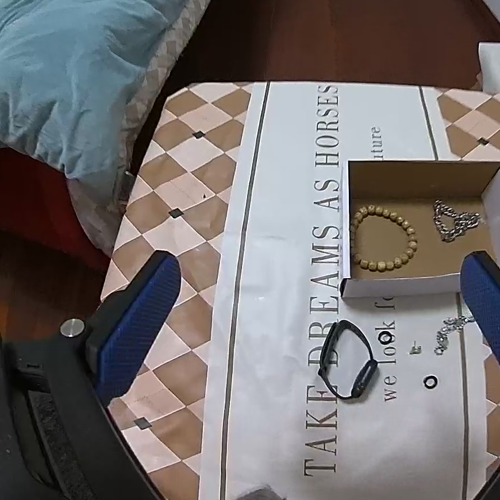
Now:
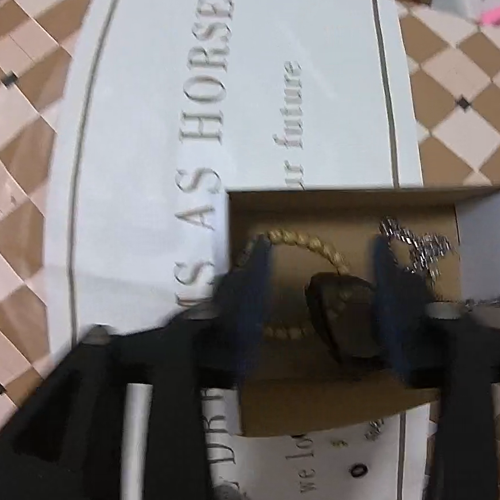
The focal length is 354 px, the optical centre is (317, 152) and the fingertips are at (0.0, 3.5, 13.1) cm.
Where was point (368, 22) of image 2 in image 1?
[417, 101]
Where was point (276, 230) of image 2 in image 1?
[371, 206]
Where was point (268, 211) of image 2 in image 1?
[367, 196]
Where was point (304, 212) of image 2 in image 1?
[388, 198]
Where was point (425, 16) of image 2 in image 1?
[454, 94]
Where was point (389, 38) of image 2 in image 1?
[431, 109]
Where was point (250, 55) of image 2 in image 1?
[351, 124]
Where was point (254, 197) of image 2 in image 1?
[359, 169]
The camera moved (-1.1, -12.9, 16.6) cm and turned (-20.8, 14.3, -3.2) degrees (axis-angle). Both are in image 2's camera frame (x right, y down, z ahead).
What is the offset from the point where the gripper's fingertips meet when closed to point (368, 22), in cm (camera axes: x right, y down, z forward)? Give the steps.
Same point in image 1: (417, 101)
Lens distortion: too large to triangulate
Depth by eye ≈ 29.0 cm
Right of the camera ≈ 4.4 cm
Down from the camera ≈ -11.3 cm
Offset = (right, down, depth) − fingertips = (4.4, -11.3, 29.0) − (0.0, 3.5, 13.1) = (4.4, -14.8, 15.9) cm
Between the fingers? no
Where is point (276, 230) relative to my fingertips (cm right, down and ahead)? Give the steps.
Same point in image 1: (371, 206)
Lens distortion: small
With the camera's turn undone = (371, 206) rotated by (20.8, -14.3, 3.2) degrees = (282, 76)
Parallax in y = 76 − 230 = -154 px
Pixels from centre = 76 − 152 = -76 px
Depth = (focal length × move down − pixels from centre × move ahead) / parallax = (354 × (-12.9) − (-76) × 16.6) / (-154) = (-4566.6 − (-1261.6)) / (-154) = -3305 / (-154) = 21.5 cm
Right of the camera ≈ -2.6 cm
Down from the camera ≈ 4.9 cm
Offset = (right, down, depth) − fingertips = (-2.6, 4.9, 21.5) − (0.0, 3.5, 13.1) = (-2.6, 1.4, 8.4) cm
Between the fingers? no
